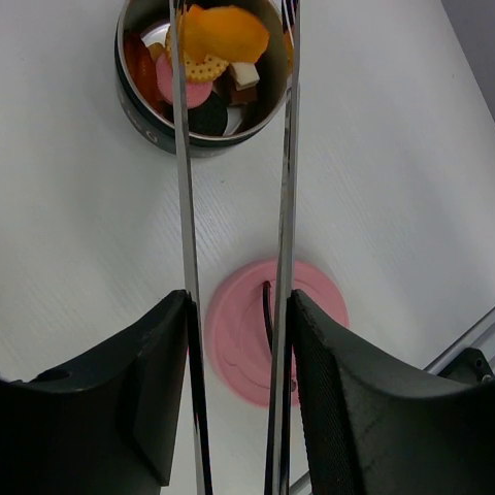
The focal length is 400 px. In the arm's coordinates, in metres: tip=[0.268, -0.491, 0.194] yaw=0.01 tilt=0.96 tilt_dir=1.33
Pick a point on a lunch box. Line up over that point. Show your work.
Lunch box: pixel (138, 112)
Where the gripper would land: (165, 284)
Gap right in the image ≈ -0.027 m
Gap up in the image ≈ 0.113 m
Image right, in the arm's axes = (cos(yaw), sin(yaw)) = (cos(0.01), sin(0.01)) = (1.000, 0.010)
Image up, in the arm's axes = (-sin(yaw), cos(yaw)) = (-0.010, 1.000)
Move = gap right × image right + gap up × image up = -0.027 × (1.000, 0.010) + 0.113 × (-0.010, 1.000) = (-0.028, 0.113) m
New position = tip + move = (0.268, -0.491) + (-0.028, 0.113) = (0.240, -0.378) m
Distance to move = √((-0.028)² + 0.113²) = 0.116 m
Lined up to begin with (within 0.02 m)? 0.116 ≥ 0.02, so no
